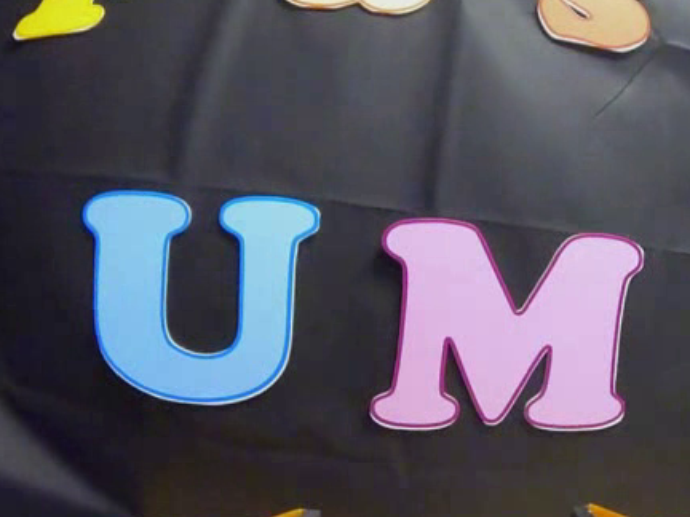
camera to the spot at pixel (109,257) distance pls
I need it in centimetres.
70
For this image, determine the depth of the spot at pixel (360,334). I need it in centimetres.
67
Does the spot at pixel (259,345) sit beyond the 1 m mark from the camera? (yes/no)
no
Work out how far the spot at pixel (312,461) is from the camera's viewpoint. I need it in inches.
27
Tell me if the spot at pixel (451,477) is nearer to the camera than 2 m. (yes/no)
yes
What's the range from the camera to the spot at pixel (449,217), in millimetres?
676
